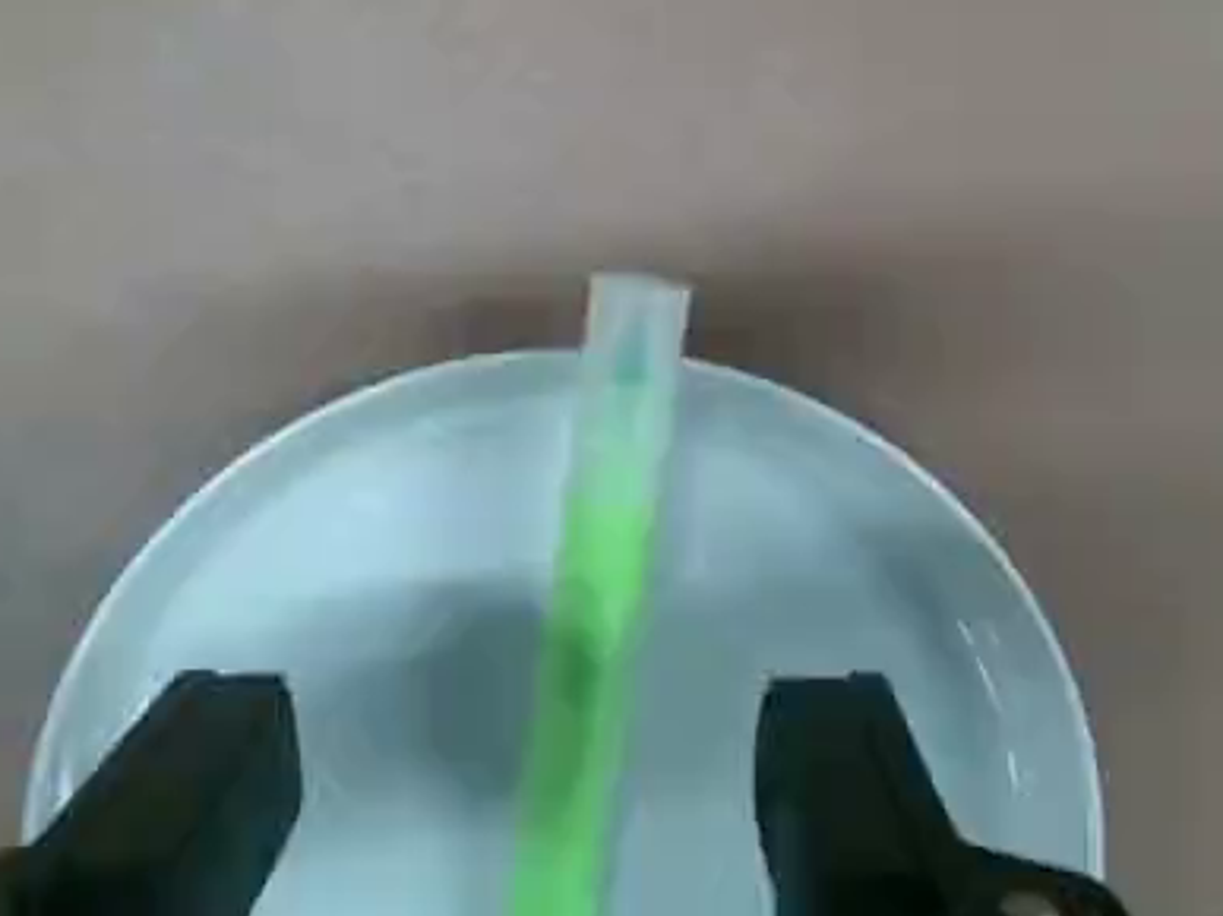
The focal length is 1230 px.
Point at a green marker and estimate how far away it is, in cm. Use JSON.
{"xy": [586, 630], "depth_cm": 20.2}
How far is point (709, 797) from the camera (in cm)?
22.2
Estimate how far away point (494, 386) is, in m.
0.208
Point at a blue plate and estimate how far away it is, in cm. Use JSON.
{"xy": [225, 566], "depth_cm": 20.9}
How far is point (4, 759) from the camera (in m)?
0.220
